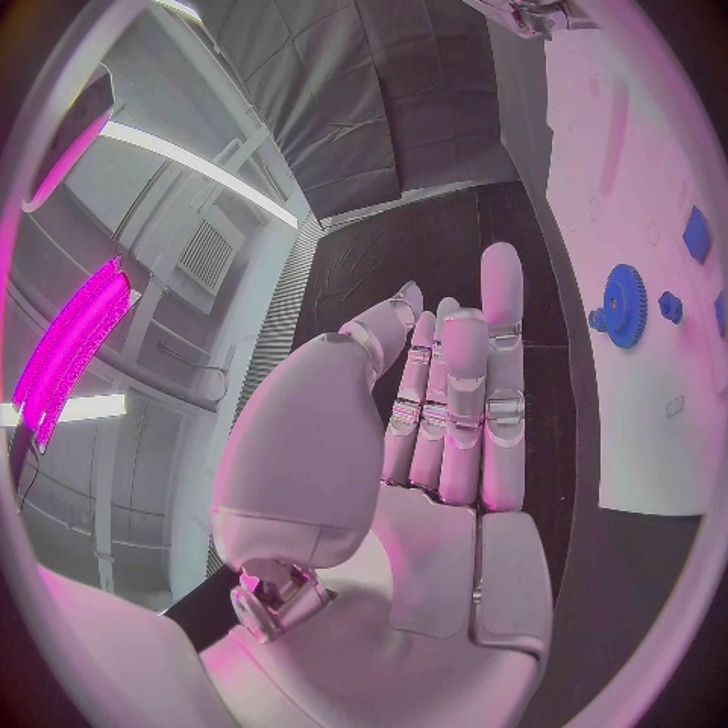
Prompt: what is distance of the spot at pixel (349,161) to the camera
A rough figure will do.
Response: 1.0 m.

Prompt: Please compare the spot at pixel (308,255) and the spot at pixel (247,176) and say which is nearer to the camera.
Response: The spot at pixel (308,255).

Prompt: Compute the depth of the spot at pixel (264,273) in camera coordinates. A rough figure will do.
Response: 1.6 m.

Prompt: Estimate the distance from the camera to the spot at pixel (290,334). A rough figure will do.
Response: 1.2 m.

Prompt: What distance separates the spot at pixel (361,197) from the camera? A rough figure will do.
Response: 1.2 m.

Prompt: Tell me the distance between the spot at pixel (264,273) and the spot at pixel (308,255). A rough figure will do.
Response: 0.5 m.

